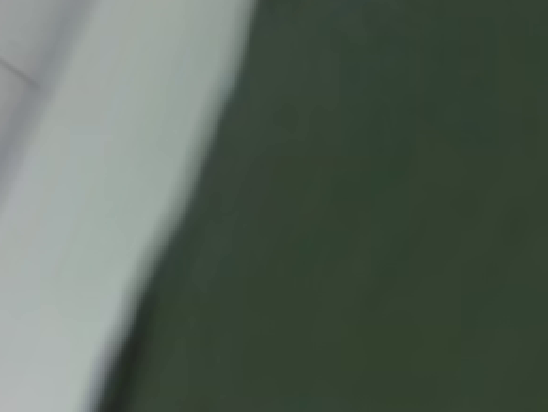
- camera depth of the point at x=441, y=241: 51.2 centimetres
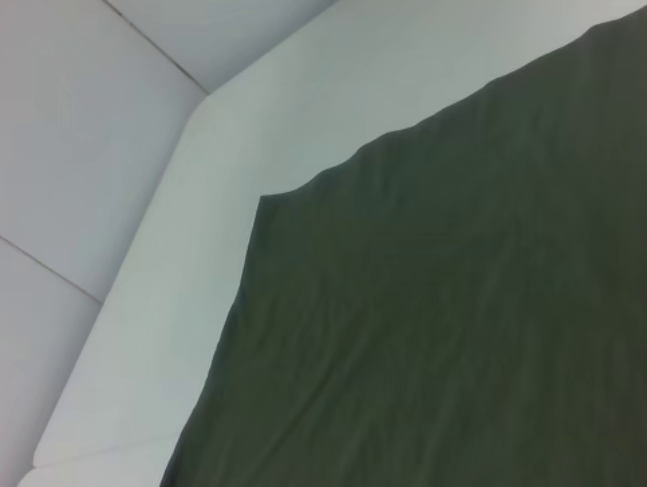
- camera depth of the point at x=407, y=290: 56.3 centimetres
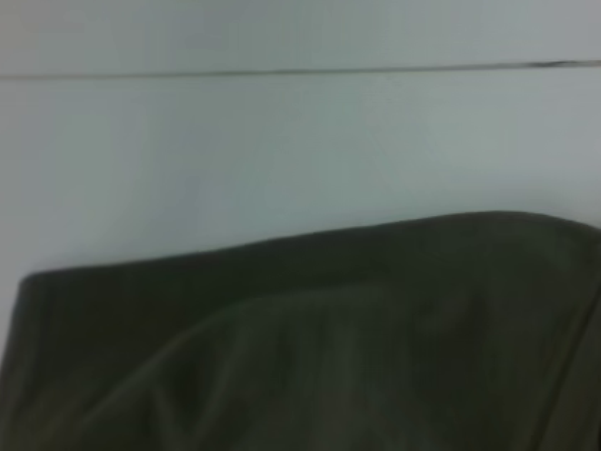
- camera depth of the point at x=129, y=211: 37.3 centimetres
